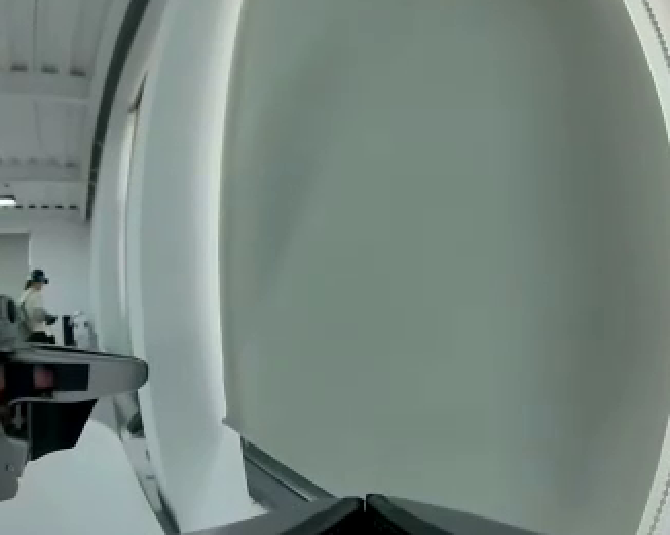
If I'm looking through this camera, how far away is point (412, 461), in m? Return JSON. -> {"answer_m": 0.300}
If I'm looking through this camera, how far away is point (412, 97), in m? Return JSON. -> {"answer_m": 0.339}
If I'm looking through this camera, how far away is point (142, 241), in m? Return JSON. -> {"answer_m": 0.631}
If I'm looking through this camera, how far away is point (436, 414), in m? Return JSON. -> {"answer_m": 0.286}
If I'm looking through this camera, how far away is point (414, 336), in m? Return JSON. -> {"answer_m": 0.317}
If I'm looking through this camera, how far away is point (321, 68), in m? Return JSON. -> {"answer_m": 0.464}
